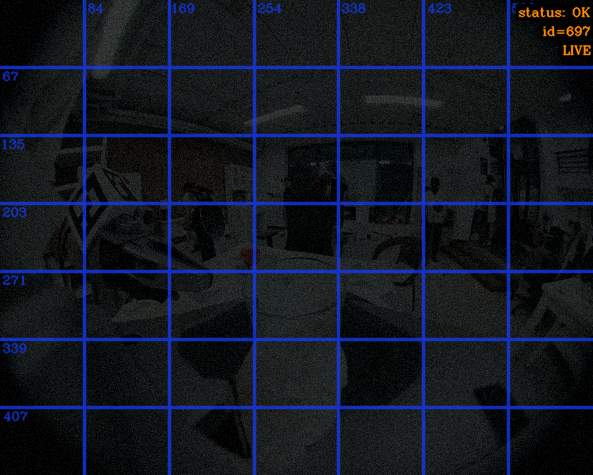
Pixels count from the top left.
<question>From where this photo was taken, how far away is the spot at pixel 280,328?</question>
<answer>0.2 feet</answer>
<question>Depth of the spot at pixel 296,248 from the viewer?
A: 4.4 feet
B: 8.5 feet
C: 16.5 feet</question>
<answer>A: 4.4 feet</answer>
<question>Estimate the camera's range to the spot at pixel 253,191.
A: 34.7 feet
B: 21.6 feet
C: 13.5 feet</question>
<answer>C: 13.5 feet</answer>
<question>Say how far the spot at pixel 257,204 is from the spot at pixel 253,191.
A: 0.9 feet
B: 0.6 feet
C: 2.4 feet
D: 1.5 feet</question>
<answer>D: 1.5 feet</answer>
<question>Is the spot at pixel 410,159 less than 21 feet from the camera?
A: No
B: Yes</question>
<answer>B: Yes</answer>
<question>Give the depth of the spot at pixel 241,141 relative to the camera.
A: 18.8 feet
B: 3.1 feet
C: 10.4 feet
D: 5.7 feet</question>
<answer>C: 10.4 feet</answer>
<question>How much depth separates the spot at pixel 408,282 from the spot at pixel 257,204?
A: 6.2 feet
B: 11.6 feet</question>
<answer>B: 11.6 feet</answer>
